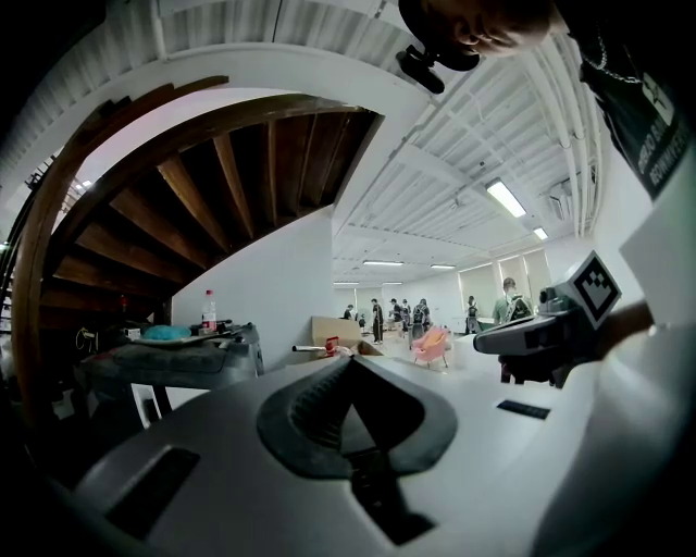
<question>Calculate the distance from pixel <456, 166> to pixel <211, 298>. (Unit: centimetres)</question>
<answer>246.6 cm.</answer>
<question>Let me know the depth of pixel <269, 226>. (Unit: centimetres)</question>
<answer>161.7 cm.</answer>
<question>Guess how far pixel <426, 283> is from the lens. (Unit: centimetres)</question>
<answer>603.1 cm.</answer>
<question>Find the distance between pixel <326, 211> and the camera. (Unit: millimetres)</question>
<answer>2023 mm.</answer>
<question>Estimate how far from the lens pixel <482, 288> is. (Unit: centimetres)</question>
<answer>480.8 cm.</answer>
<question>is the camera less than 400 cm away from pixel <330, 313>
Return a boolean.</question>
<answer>True</answer>
